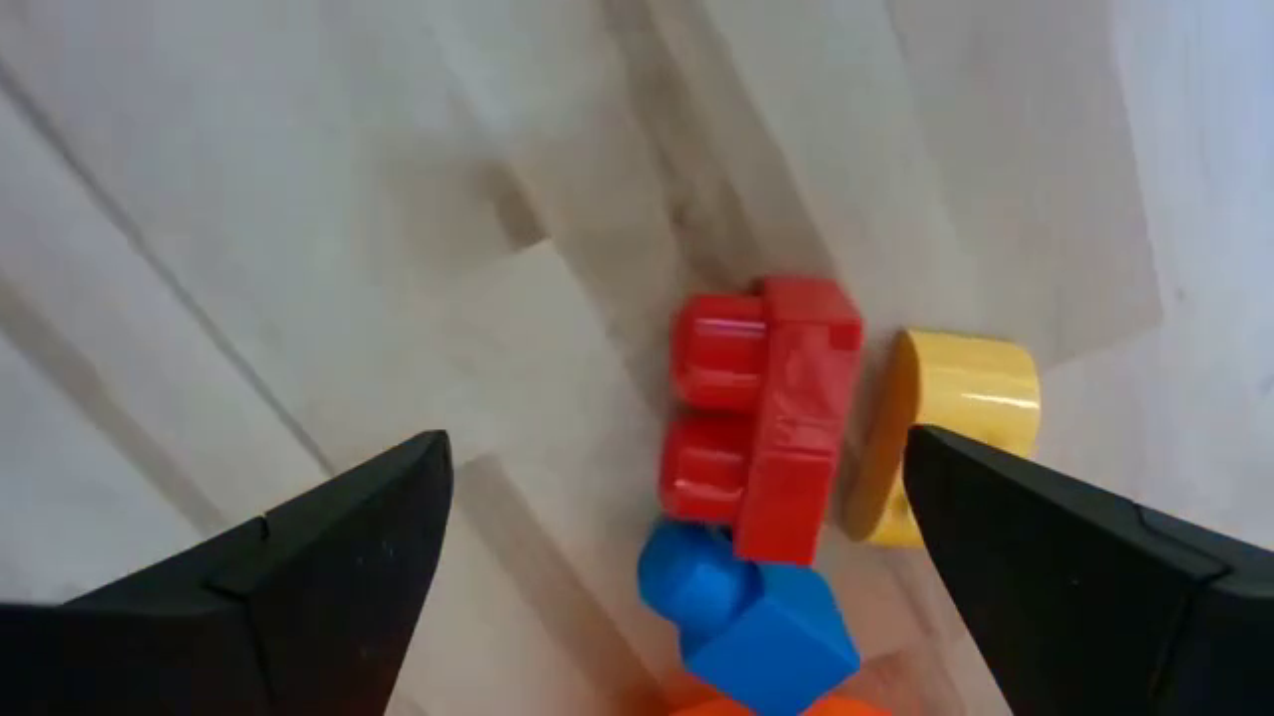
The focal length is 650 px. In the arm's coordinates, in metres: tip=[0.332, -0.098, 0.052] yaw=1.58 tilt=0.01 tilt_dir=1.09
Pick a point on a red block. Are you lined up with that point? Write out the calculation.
Red block: at (767, 347)
Going straight down, the gripper lands at: (678, 373)
Error right in the picture ≈ 0.018 m
Error up in the picture ≈ 0.009 m
Picture right, in the arm's axes = (cos(yaw), sin(yaw)) = (cos(1.58), sin(1.58)) = (-0.009, 1.000)
Picture up, in the arm's axes = (-sin(yaw), cos(yaw)) = (-1.000, -0.009)
Move = error right × picture right + error up × picture up = 0.018 × (-0.009, 1.000) + 0.009 × (-1.000, -0.009) = (-0.009, 0.018) m
Target = tip + move = (0.332, -0.098) + (-0.009, 0.018) = (0.323, -0.080) m
Distance to move = √((-0.009)² + 0.018²) = 0.02012 m
Lined up (within 0.02 m)? 0.02012 ≥ 0.02, so no
